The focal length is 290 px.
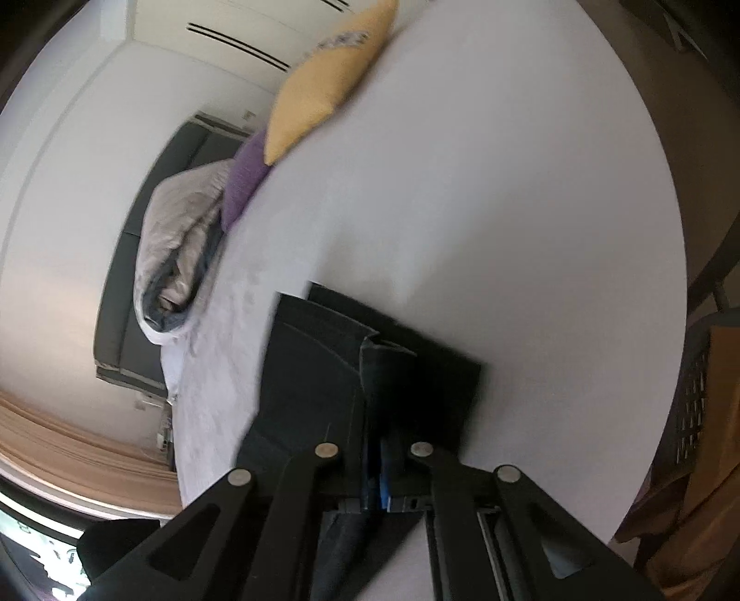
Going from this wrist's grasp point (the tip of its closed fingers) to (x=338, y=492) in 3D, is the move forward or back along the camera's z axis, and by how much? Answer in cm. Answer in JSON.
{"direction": "back", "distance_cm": 6.1}

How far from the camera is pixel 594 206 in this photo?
97 mm

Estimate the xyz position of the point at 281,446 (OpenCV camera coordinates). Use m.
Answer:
(-0.068, 0.102, 0.203)

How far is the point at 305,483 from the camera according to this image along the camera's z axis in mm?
65

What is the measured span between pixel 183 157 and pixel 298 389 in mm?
2052

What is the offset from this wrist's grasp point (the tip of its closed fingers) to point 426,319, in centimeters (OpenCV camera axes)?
(3.2, -3.7, 3.0)

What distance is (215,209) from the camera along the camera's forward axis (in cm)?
91.9

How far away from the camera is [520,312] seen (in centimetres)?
11.8

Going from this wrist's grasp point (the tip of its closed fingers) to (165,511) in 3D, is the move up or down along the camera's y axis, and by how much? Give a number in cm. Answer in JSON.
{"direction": "down", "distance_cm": 110.4}

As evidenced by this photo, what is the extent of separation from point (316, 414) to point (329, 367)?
0.115 ft

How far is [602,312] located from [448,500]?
9.6cm

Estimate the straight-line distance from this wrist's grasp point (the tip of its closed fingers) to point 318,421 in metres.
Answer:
0.071

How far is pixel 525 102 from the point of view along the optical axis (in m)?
0.138

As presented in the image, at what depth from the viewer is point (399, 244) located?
0.194 metres

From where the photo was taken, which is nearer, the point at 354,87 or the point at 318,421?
the point at 318,421

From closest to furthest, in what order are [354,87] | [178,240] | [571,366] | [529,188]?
[571,366] < [529,188] < [354,87] < [178,240]

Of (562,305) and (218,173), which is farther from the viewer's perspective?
(218,173)

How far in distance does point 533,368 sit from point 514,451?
0.037 m

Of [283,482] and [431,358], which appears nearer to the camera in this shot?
[283,482]

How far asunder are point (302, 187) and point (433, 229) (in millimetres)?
299

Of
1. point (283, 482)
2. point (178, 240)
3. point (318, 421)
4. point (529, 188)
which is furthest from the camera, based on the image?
point (178, 240)

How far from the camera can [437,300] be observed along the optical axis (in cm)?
15.7

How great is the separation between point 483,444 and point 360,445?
0.062 m

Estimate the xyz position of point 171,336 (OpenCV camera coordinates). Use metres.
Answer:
(-0.677, 0.060, 0.810)

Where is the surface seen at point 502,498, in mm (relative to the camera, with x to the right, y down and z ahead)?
(35, 47, 57)

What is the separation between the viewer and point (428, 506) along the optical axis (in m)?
0.067

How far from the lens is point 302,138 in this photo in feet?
1.787
